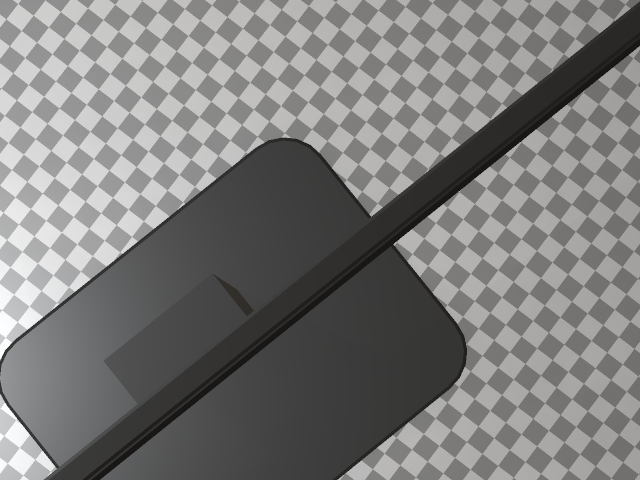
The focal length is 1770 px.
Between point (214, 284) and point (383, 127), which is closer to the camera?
point (214, 284)

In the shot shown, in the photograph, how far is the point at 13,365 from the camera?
0.967m

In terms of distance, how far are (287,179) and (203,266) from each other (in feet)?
0.218

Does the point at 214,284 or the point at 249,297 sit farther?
the point at 249,297

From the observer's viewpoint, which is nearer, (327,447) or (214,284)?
(214,284)

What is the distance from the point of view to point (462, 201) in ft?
3.228

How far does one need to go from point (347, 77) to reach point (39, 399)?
245 millimetres

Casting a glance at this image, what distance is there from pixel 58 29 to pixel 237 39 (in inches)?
3.93

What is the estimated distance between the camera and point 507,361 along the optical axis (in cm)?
98.0

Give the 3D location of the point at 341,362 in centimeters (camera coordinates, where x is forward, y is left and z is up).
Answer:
(96.9, -1.2, -6.7)

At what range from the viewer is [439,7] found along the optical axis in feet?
3.246

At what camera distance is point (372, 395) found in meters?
0.968

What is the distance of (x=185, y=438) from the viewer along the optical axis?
96.6 cm

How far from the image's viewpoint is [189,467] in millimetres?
965

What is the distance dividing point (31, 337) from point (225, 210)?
126mm

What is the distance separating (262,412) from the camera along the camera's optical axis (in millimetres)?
967

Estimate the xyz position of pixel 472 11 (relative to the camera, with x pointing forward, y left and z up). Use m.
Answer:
(0.989, -0.085, 0.128)

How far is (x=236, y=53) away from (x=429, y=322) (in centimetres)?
18.4

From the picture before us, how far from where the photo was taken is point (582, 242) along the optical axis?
38.72 inches

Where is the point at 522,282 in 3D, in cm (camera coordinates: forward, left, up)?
(98.2, -11.2, -2.4)

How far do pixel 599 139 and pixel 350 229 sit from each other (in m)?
0.148
